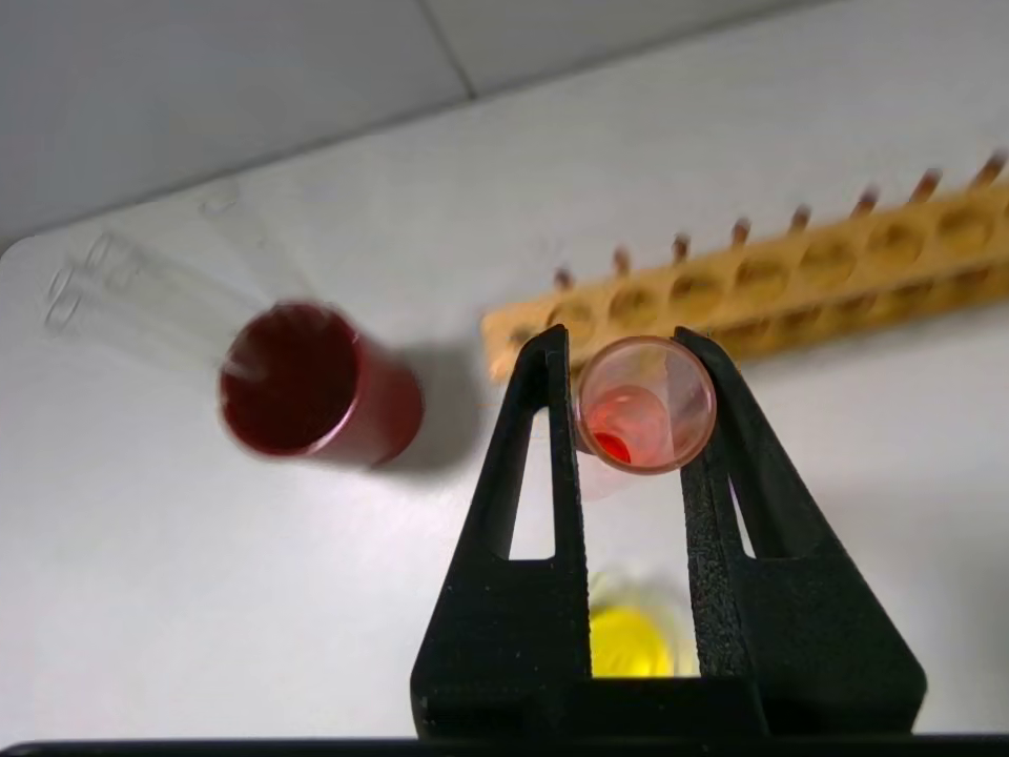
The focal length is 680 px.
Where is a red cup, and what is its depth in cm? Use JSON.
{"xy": [323, 397], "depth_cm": 39.9}
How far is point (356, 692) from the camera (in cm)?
38.6
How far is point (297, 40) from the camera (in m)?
0.397
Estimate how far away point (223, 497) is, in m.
0.433
